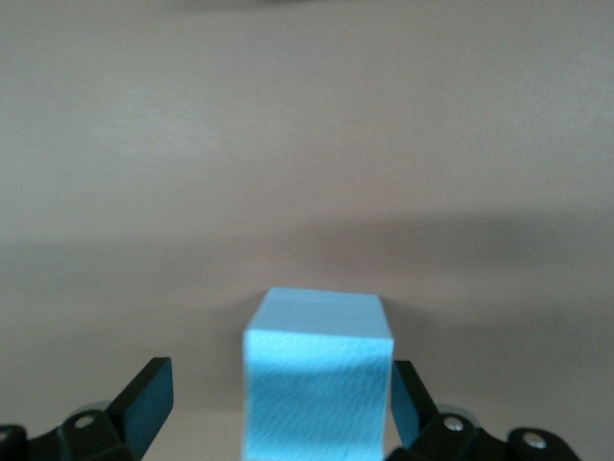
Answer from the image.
What distance separates the spot at pixel (279,332) from the spot at pixel (155,204)? In mm, please. Answer in JSON.
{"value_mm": 105}
What distance separates the spot at pixel (602,287) from the spot at pixel (246,235)? In mm, please. Answer in JSON.
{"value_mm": 188}
What distance separates the spot at pixel (360,275) from the spot at pixel (71,247)? In mm, please. Answer in JSON.
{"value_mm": 161}
What's the camera depth reading for the spot at pixel (71,247)? In mm, please. Answer in JSON.
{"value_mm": 209}
Of the spot at pixel (349,410) and the spot at pixel (602,287), which has the smaller depth? Answer in JSON.
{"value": "spot at pixel (349,410)"}
